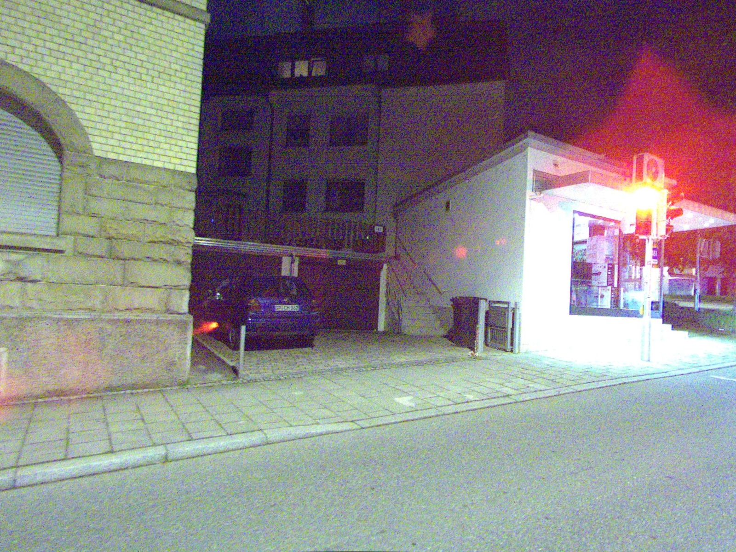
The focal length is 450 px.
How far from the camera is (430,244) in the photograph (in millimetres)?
13725

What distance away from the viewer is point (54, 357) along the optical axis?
195 inches

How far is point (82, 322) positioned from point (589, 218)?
11.3 metres

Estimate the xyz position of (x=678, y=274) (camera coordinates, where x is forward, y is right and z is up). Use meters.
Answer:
(48.27, 32.49, 0.09)

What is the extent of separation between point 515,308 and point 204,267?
8.04 meters

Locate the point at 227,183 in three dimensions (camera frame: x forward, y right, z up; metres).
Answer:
(19.49, -6.11, 3.84)

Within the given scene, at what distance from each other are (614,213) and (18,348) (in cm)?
1173

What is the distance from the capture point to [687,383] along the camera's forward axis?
697 cm

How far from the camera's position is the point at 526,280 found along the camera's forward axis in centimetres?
934

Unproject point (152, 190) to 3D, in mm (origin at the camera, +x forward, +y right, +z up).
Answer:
(5579, -2688, 1028)

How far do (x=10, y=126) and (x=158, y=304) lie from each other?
2.48 m

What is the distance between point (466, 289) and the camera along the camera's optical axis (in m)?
11.4

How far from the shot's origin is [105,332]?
5.29 meters

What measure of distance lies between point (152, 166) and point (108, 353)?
7.42 ft

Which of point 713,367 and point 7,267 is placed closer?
point 7,267

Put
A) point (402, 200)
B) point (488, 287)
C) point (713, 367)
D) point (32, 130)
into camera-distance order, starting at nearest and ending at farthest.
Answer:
point (32, 130) → point (713, 367) → point (488, 287) → point (402, 200)

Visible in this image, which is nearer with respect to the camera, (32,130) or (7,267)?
(7,267)

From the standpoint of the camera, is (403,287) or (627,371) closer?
(627,371)

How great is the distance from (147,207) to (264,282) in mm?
3013

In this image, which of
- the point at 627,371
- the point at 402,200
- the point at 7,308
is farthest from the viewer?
the point at 402,200

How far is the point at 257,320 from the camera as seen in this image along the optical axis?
26.5 feet

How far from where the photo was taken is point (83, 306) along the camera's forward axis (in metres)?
5.19

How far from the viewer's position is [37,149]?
202 inches
